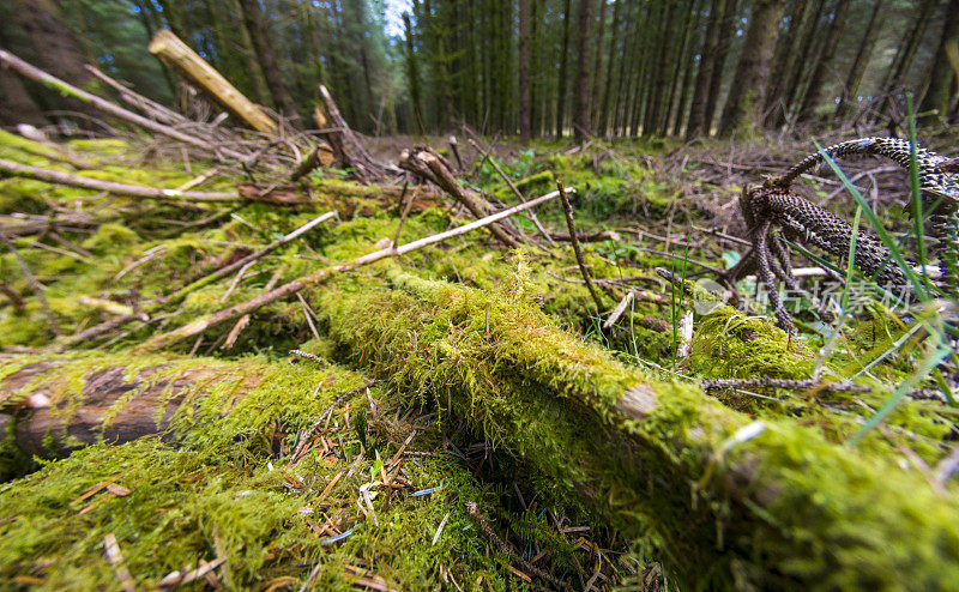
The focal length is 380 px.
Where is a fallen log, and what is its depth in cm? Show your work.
Position in the image: (209, 79)
Endpoints: (154, 36), (275, 133)
Span in pixels = sqrt((275 - 154)^2 + (133 - 36)^2) = 155 px
Physical span: about 80.0 cm
Distance from the camera = focal length * physical span / span in pixels = 380 * 80.0 / 155 = 196.1 cm
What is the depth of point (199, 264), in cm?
139.0
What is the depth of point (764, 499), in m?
0.525
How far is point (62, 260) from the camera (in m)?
1.399
